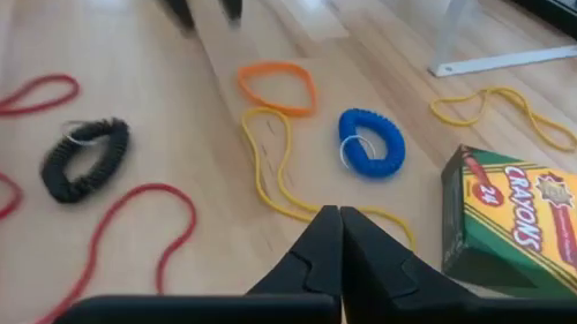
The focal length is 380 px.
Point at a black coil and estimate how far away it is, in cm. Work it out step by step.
Location: (69, 193)
Edges: (47, 188), (128, 128)
Apparent span = √((128 - 47)² + (188 - 128)²) = 101 px
Real span ≈ 5.2 cm
Distance from the camera = focal length × real span / apparent span = 380 × 5.2 / 101 = 19.6 cm
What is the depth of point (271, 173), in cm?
22.1
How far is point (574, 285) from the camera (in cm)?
16.5
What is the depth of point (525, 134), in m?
0.277
